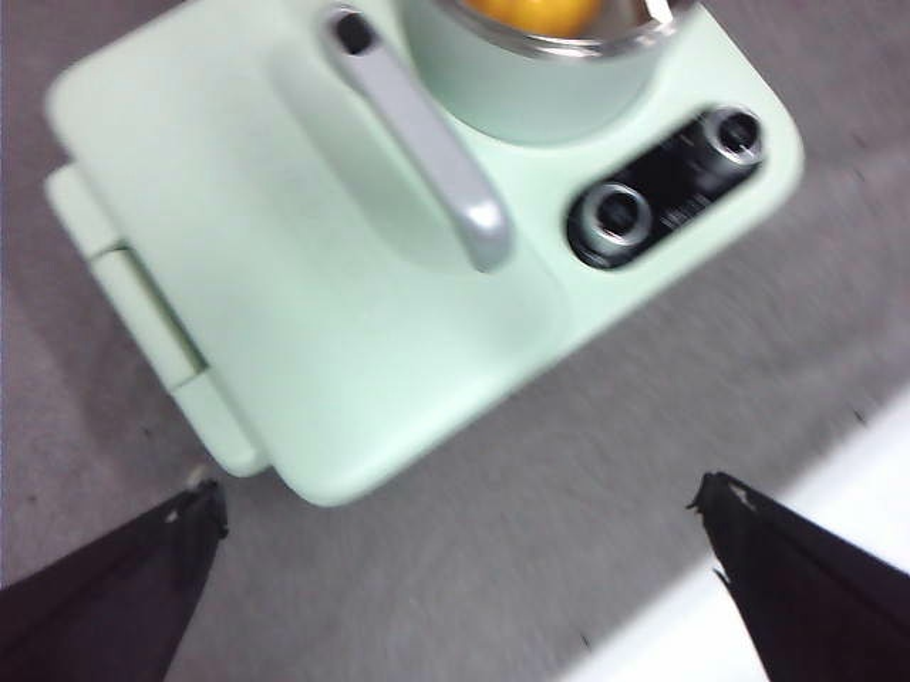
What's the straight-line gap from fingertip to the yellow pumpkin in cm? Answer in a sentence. The yellow pumpkin sits 25.1 cm from the gripper's fingertips.
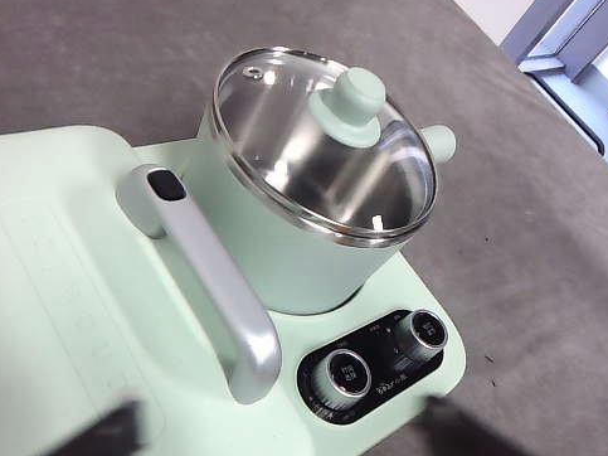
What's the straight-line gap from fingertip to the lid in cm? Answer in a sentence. The lid sits 24.0 cm from the gripper's fingertips.
